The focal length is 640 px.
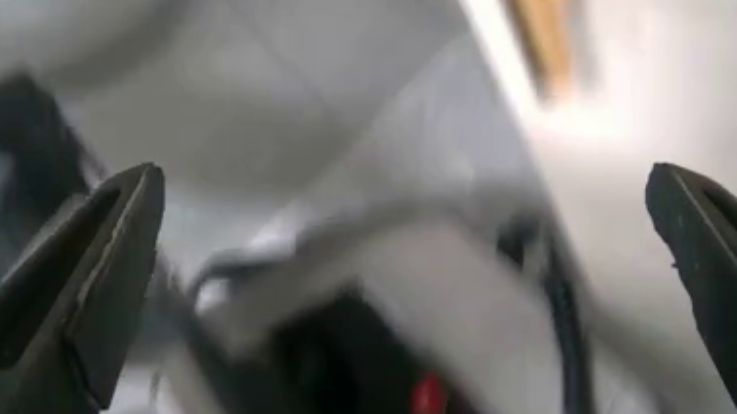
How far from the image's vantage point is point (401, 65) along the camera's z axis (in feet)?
3.142

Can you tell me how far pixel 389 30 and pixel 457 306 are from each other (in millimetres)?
496

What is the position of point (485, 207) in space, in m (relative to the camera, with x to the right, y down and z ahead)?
(0.154, 0.000, 0.837)

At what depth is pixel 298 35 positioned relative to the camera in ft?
2.736

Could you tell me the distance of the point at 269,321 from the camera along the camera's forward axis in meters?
0.615

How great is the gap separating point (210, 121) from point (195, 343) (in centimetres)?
53.1

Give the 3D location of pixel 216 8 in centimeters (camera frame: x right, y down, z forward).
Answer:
(-18.1, -23.7, 74.9)

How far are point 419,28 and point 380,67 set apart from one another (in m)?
0.081

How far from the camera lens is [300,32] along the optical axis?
832 mm

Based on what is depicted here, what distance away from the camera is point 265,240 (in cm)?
99.9

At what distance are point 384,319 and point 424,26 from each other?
52.8cm

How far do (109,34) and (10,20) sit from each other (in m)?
0.099

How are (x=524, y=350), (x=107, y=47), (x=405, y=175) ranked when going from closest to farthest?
(x=524, y=350) < (x=107, y=47) < (x=405, y=175)

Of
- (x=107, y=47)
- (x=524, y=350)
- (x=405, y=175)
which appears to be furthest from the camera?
(x=405, y=175)

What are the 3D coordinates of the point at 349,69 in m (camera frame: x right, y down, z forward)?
(-0.028, -0.200, 0.914)

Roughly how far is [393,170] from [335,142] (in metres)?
0.108

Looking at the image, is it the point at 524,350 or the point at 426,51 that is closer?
the point at 524,350

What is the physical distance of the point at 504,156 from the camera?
33.28 inches

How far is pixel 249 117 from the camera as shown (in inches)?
34.28

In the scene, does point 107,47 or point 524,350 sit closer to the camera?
point 524,350

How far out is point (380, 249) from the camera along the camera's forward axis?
2.008ft

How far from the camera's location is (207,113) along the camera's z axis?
0.829 metres
